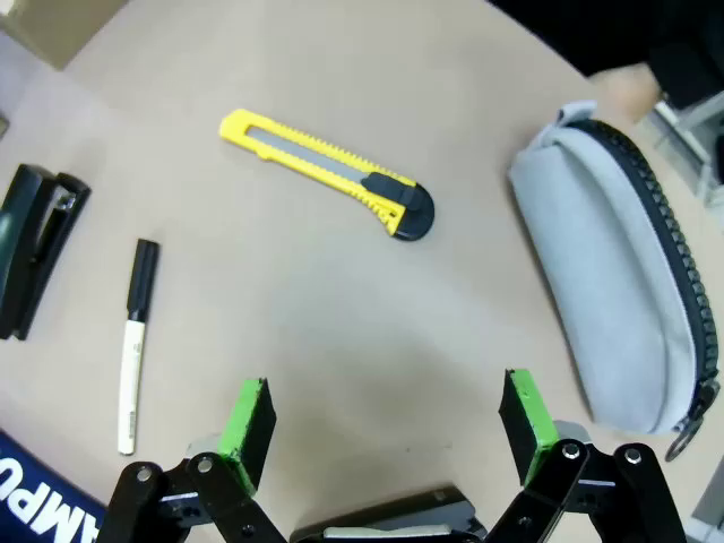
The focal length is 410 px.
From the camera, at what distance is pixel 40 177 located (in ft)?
0.598

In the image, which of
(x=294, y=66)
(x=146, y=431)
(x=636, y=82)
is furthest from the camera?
(x=636, y=82)

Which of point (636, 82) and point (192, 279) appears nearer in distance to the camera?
point (192, 279)

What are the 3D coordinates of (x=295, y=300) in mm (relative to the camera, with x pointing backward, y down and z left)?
(-241, 11, 39)

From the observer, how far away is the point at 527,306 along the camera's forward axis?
0.260m

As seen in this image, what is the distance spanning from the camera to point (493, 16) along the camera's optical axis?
281 mm

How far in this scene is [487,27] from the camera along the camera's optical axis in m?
0.278

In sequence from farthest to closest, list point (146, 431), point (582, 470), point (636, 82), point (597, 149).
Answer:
point (636, 82), point (146, 431), point (597, 149), point (582, 470)

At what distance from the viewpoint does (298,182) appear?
0.248m

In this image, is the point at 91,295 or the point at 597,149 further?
the point at 91,295

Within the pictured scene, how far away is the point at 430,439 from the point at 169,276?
191mm

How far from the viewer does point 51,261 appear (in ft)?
0.722

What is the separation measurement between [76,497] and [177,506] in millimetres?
216

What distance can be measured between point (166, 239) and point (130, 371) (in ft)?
0.281

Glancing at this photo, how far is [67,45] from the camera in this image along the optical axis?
223mm

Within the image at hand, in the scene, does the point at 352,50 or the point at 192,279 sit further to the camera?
the point at 352,50

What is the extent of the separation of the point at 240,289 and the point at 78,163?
153 millimetres

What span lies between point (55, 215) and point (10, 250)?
1.68 inches

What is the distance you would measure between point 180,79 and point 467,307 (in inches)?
9.85

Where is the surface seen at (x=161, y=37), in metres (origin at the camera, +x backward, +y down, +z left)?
(-0.247, -0.184, 0.152)

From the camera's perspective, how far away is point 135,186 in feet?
0.773

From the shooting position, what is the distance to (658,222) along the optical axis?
0.180 metres

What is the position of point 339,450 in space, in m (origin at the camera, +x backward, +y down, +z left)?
(-0.236, 0.103, 0.014)
